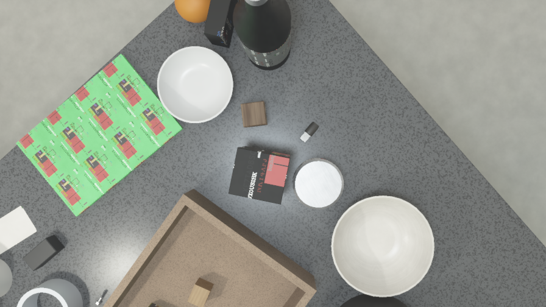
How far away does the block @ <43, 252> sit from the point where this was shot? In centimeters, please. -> 73.9 cm
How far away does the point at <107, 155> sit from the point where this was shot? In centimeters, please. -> 74.9 cm
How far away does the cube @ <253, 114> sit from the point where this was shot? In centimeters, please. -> 71.0 cm
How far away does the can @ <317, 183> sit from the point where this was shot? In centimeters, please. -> 71.3 cm
